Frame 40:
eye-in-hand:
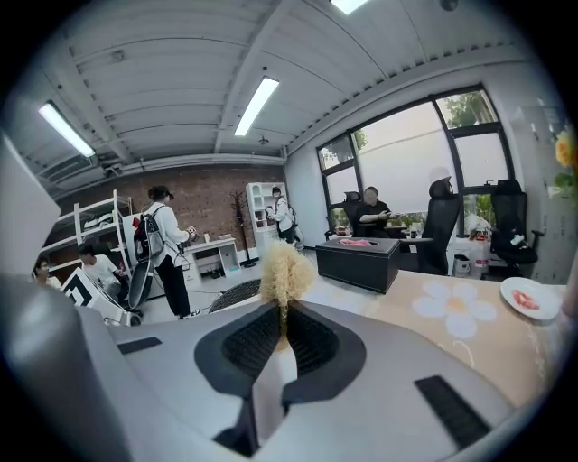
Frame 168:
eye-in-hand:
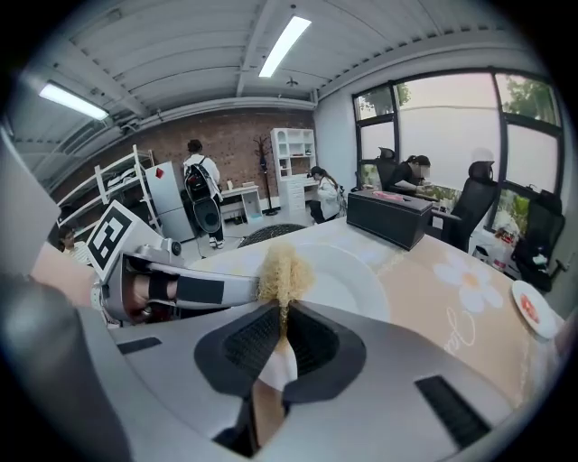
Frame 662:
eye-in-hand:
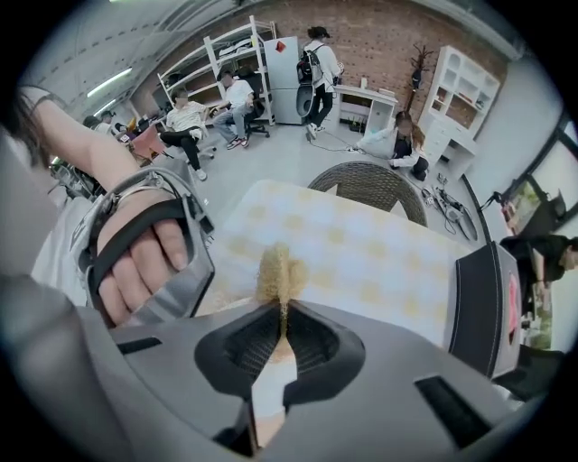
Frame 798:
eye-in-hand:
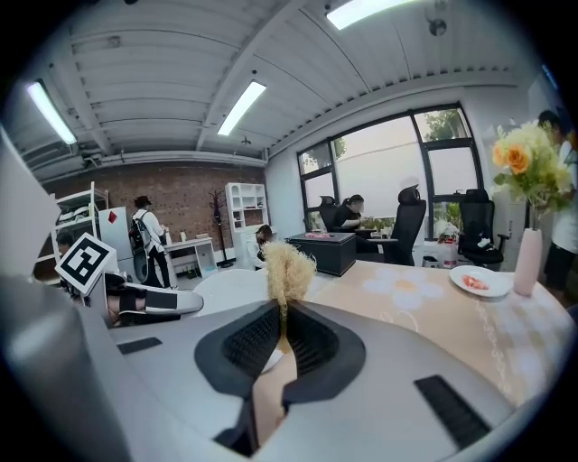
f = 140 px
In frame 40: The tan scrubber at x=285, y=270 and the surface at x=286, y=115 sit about 3.03m from each other.
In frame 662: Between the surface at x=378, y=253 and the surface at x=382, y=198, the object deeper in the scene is the surface at x=382, y=198.
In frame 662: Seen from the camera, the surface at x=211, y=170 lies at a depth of 1.69m.
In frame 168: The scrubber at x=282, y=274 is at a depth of 0.10m.
